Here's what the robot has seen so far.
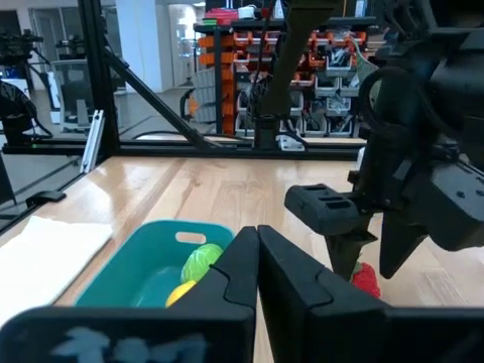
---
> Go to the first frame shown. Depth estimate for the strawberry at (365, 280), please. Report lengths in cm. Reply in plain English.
33.7 cm, roughly.
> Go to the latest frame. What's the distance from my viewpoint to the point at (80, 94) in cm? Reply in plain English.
Its depth is about 337.0 cm.
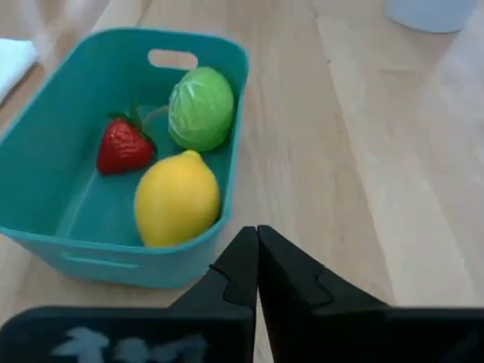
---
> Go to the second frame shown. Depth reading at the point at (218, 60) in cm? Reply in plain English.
I'd say 21.5 cm.
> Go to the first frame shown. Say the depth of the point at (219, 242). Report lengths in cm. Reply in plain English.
34.7 cm, roughly.
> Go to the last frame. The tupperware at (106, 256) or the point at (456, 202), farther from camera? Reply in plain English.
Farther: the point at (456, 202)
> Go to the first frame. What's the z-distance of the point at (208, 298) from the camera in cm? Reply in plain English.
Close to 6.0 cm.
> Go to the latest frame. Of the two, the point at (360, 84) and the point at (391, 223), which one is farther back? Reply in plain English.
Probably the point at (360, 84).
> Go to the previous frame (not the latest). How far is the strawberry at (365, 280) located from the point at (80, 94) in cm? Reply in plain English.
Straight line: 369.5 cm.
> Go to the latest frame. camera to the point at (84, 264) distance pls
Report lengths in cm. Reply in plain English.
Roughly 13.8 cm from the viewpoint.
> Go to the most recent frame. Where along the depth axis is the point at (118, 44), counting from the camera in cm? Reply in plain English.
About 21.0 cm from the camera.
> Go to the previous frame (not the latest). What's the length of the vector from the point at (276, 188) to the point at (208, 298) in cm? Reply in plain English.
That's roughly 53.6 cm.
